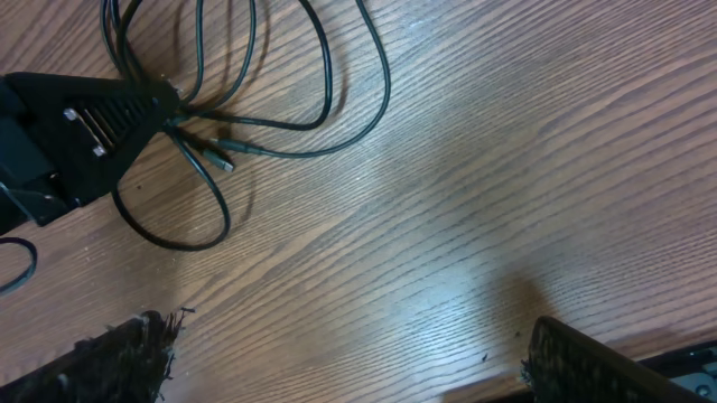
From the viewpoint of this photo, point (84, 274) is 14.6 in away.
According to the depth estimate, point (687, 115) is 9.5 in from the camera.
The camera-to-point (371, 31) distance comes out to 10.4 in.
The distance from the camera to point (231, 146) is 12.0 in.
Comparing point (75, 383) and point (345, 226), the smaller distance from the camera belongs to point (75, 383).
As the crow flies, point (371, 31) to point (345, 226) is 6.0 in.
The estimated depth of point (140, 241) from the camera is 13.7 in.
